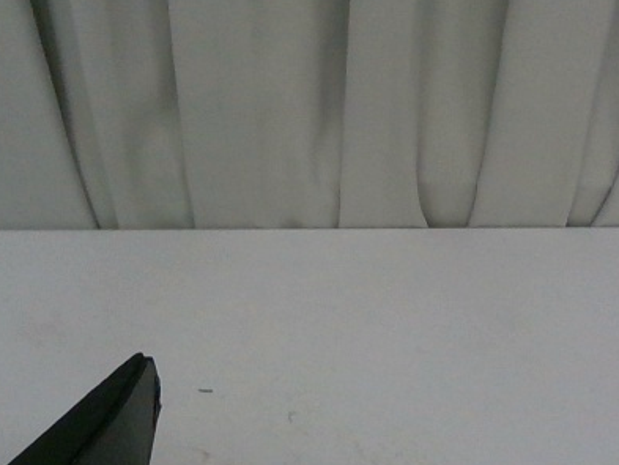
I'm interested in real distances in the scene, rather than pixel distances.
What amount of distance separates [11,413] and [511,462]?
32.9 cm

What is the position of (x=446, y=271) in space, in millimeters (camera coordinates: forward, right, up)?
(556, 122, -35)

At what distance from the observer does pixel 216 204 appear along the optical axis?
599mm

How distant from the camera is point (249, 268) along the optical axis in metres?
0.57

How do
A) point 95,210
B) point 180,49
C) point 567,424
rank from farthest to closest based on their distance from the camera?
point 95,210 > point 180,49 > point 567,424

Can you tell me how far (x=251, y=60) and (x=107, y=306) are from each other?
234 millimetres

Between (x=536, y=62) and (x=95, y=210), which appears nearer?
(x=536, y=62)

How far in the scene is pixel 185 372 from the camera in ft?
1.51

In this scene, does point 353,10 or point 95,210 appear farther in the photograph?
point 95,210

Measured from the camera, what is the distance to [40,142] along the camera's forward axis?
56.5 cm

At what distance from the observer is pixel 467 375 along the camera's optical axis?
17.54 inches

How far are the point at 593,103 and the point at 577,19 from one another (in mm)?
79

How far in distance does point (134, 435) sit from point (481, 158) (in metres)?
0.51

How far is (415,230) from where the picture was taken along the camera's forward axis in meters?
0.61

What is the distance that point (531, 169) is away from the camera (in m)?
0.55

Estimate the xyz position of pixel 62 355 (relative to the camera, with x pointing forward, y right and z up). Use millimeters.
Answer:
(480, -186, -92)

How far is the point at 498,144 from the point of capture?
53.5cm

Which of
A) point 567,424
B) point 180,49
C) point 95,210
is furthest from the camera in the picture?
point 95,210

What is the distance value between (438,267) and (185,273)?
22.7 centimetres

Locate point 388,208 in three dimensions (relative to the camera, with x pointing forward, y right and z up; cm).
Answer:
(59.2, 7.5, 2.2)

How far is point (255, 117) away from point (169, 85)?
78 mm

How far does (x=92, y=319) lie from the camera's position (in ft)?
1.69
